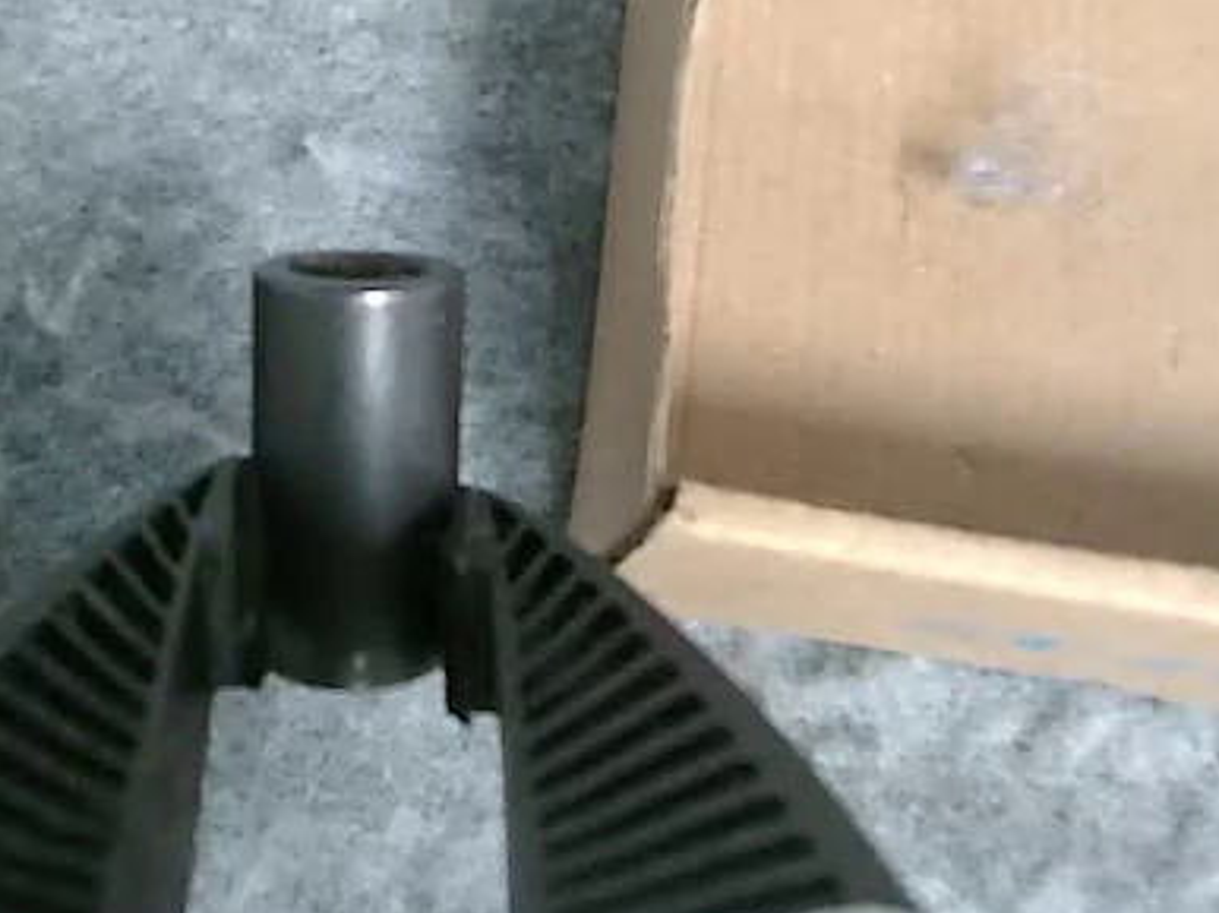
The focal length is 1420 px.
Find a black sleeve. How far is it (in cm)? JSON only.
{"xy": [355, 456], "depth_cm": 12.2}
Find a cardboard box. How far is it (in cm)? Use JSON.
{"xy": [1031, 121], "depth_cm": 20.1}
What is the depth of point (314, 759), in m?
0.166
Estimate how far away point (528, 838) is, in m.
0.088
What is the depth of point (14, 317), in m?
0.184
